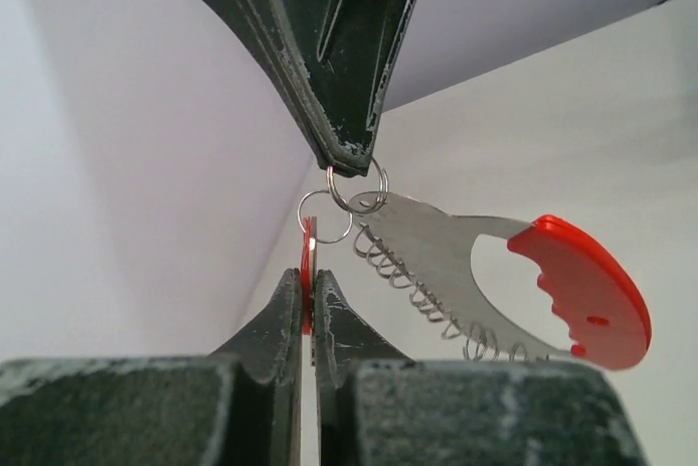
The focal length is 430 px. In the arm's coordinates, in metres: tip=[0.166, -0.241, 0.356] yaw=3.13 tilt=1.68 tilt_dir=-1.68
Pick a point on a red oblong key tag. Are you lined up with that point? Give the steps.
Red oblong key tag: pixel (305, 285)
Spot straight below the gripper: below the picture
Error right in the picture ≈ 0.009 m
Error up in the picture ≈ -0.016 m (measured in the arm's xy plane; from this camera angle, the point appears above the landing spot)
Picture right, in the arm's axes = (cos(yaw), sin(yaw)) = (cos(3.13), sin(3.13)) = (-1.000, 0.012)
Picture up, in the arm's axes = (-sin(yaw), cos(yaw)) = (-0.012, -1.000)
Move = error right × picture right + error up × picture up = 0.009 × (-1.000, 0.012) + (-0.016) × (-0.012, -1.000) = (-0.009, 0.016) m
Target = tip + move = (0.166, -0.241) + (-0.009, 0.016) = (0.157, -0.225) m
Distance to move = √((-0.009)² + 0.016²) = 0.018 m
Lined up (within 0.02 m)? 0.018 < 0.02, so yes
